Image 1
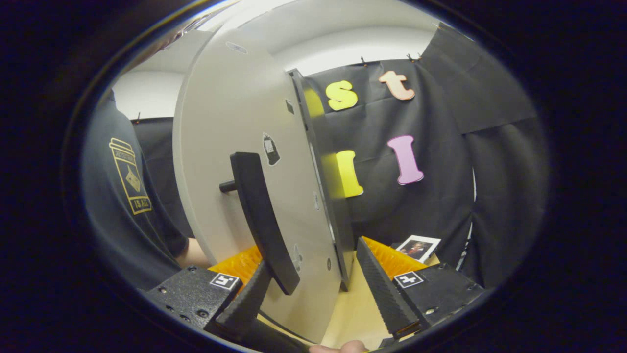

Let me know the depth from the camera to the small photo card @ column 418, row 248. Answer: 0.423 metres
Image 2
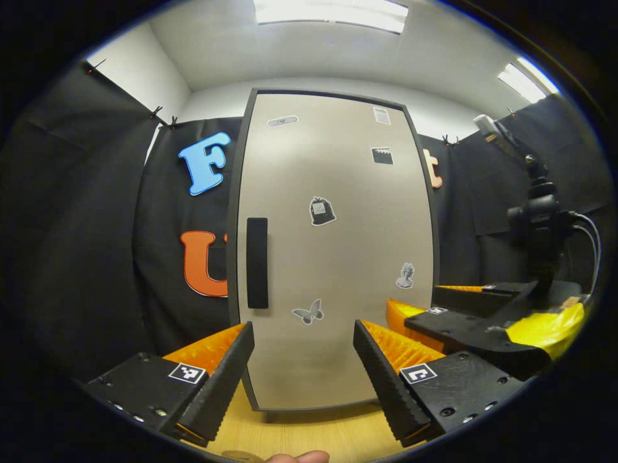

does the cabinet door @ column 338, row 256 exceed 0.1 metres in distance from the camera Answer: yes
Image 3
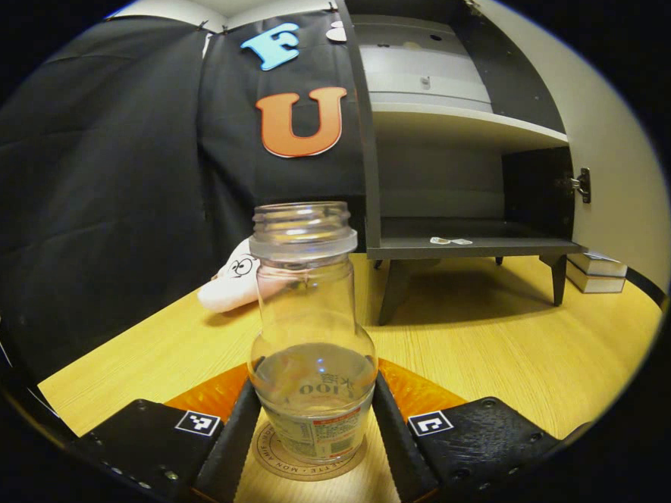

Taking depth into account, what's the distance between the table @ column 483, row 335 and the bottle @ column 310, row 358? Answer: 0.304 metres
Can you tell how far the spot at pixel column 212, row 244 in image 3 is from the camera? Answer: 0.782 metres
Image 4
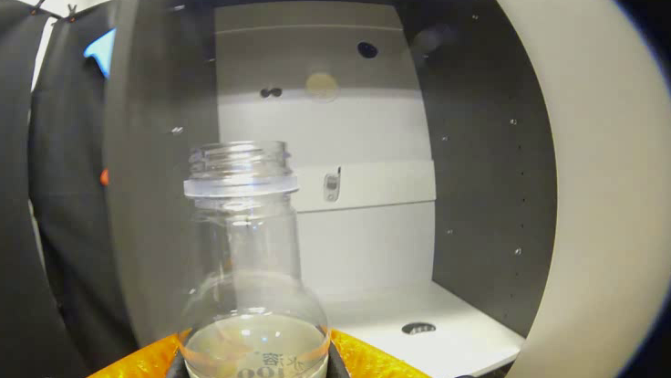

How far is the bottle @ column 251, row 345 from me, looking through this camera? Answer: 0.082 metres
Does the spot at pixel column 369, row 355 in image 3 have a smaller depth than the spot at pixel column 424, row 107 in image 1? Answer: yes
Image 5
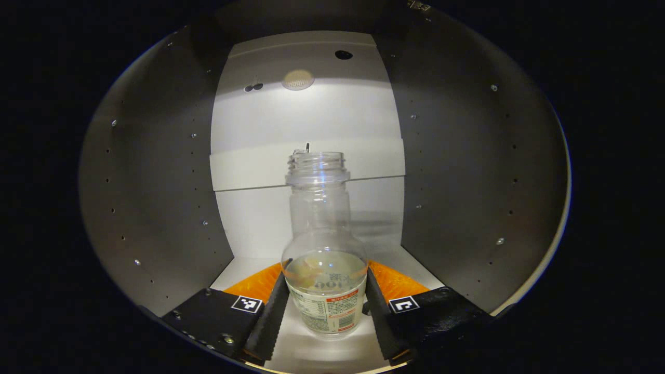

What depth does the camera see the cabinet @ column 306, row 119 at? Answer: 0.242 metres
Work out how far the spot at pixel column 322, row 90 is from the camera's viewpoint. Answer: 0.239 metres
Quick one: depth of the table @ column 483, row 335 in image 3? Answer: 0.276 metres
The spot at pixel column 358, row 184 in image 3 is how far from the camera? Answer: 0.658 metres
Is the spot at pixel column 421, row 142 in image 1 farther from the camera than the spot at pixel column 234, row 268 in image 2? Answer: yes
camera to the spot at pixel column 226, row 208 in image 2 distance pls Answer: 0.761 metres
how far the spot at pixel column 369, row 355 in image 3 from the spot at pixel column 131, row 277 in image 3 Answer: 0.727 metres
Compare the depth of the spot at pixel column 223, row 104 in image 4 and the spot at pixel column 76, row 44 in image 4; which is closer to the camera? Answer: the spot at pixel column 223, row 104 in image 4
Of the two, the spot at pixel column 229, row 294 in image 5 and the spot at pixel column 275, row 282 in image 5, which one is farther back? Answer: the spot at pixel column 275, row 282 in image 5
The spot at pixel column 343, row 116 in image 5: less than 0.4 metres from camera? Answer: yes
